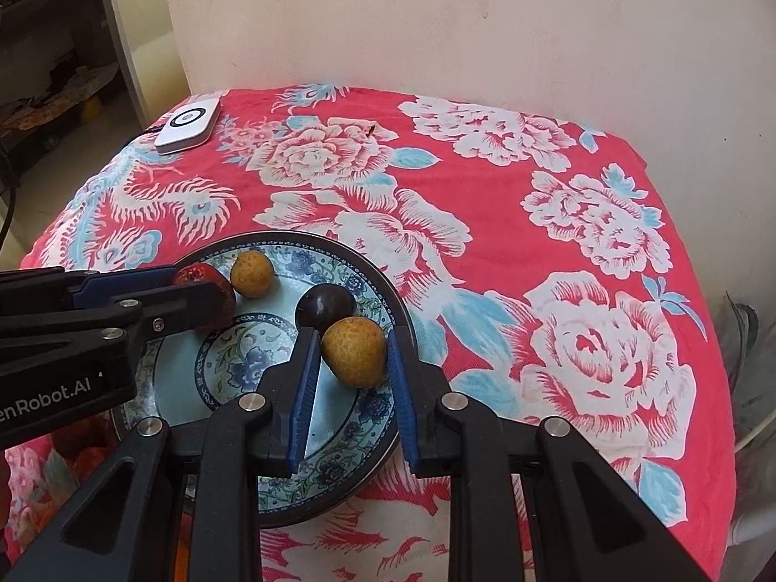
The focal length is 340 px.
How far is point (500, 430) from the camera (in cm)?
6.4
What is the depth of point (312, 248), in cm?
18.0
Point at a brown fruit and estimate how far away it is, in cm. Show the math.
Location: (353, 346)
Opposite edges: (353, 316), (353, 387)
Size in pixels = 387 - 316 = 71 px
Physical size ~ 2.6 cm
Depth = focal length * physical size / size in pixels = 340 * 2.6 / 71 = 12.5 cm
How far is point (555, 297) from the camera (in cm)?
16.3
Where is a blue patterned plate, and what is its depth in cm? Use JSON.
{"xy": [187, 373], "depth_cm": 14.2}
